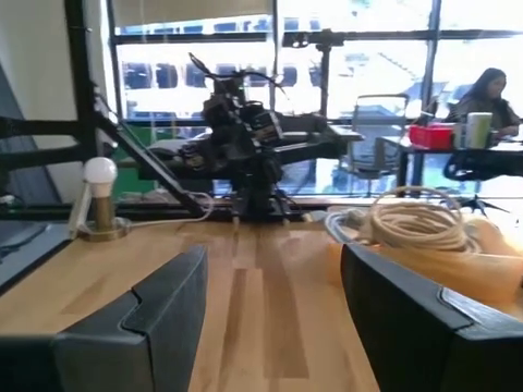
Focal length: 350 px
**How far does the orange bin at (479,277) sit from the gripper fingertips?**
The orange bin at (479,277) is 44.8 cm away.

